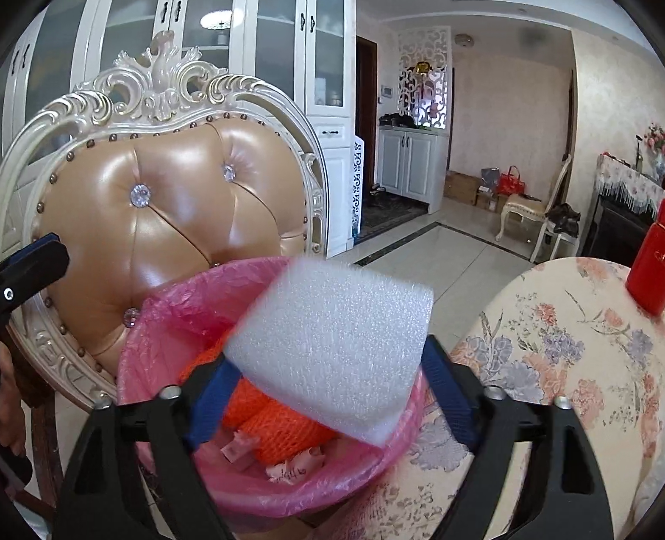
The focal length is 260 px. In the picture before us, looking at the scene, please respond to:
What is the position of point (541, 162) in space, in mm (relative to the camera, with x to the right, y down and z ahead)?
(2836, -1479, 2462)

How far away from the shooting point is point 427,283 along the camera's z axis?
1695mm

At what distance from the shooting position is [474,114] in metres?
2.948

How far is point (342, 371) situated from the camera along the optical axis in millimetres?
83

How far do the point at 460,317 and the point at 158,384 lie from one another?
1.527 metres

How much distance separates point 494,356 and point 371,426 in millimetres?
198

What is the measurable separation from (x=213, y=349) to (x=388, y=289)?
0.242 meters

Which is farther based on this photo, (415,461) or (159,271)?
(159,271)

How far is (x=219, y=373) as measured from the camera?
0.275ft

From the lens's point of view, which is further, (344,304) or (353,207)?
(353,207)

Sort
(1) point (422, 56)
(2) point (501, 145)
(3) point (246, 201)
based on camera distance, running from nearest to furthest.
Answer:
(3) point (246, 201) < (1) point (422, 56) < (2) point (501, 145)

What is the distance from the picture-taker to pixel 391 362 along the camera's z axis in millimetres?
85

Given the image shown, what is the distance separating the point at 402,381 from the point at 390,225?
251.3cm

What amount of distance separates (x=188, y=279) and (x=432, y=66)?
347.1 centimetres

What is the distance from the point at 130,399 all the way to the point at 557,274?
0.584 meters

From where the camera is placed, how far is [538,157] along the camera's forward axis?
2.477 metres

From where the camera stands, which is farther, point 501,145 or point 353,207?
point 501,145

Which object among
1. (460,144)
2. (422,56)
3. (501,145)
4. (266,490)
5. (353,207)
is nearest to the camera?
(266,490)

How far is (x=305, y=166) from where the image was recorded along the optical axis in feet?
1.395

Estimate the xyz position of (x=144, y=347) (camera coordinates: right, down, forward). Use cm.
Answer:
(-16.1, 6.6, 17.4)

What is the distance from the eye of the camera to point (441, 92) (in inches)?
94.05

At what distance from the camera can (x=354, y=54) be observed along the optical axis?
1297 millimetres

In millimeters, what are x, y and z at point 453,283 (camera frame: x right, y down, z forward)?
(853, 91, 1700)
